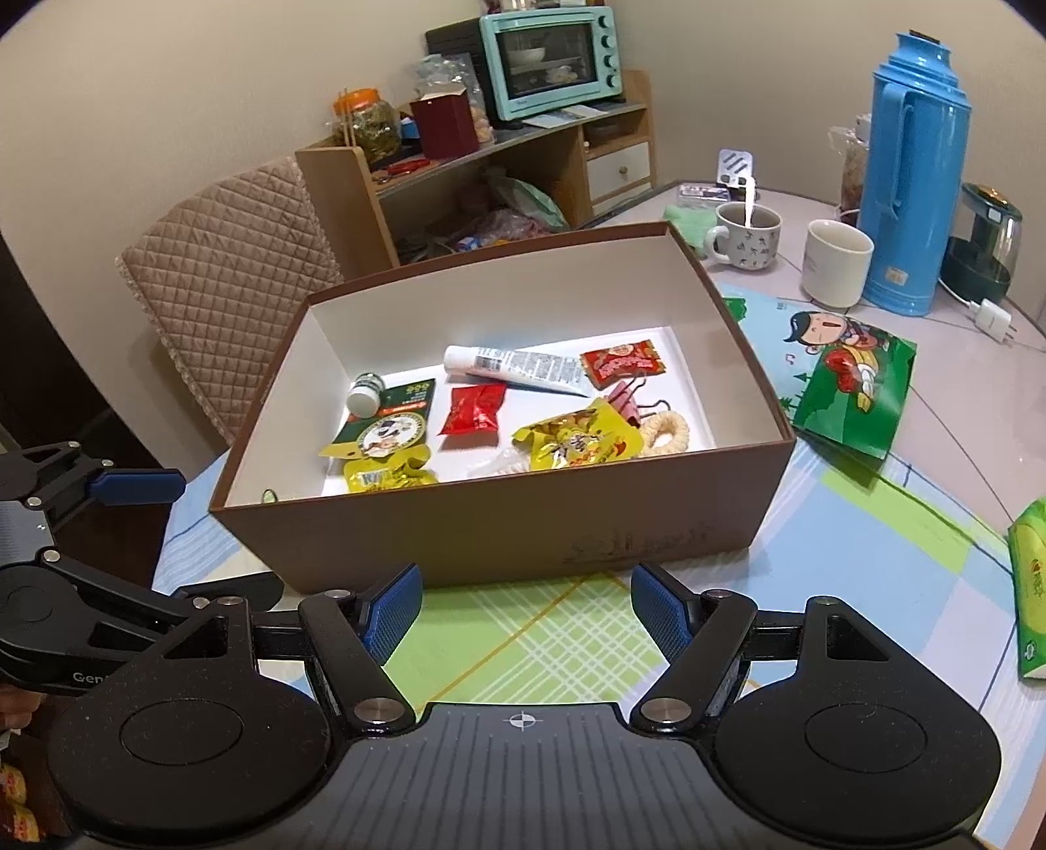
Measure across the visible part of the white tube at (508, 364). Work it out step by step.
Real size ≈ 13.1 cm
Edge pixels: (445, 355), (585, 377)
Size in the image = √((585 - 445)² + (377 - 355)²) = 142 px
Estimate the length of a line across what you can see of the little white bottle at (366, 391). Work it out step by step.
Real size ≈ 4.4 cm
Edge pixels: (359, 418), (371, 373)
Size in the image = √((371 - 359)² + (418 - 373)²) = 47 px
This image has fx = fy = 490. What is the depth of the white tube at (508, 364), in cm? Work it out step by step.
Distance = focal length · real size / size in the image = 490 · 13.1 / 142 = 45.2 cm
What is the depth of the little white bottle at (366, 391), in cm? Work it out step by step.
Distance = focal length · real size / size in the image = 490 · 4.4 / 47 = 45.9 cm
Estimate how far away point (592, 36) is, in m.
0.942
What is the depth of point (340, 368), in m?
0.473
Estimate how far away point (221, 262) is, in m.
0.797
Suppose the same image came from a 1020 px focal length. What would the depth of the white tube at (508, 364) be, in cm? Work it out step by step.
Distance = focal length · real size / size in the image = 1020 · 13.1 / 142 = 94.1 cm
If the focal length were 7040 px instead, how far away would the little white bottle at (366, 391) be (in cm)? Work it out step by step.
Distance = focal length · real size / size in the image = 7040 · 4.4 / 47 = 659.1 cm
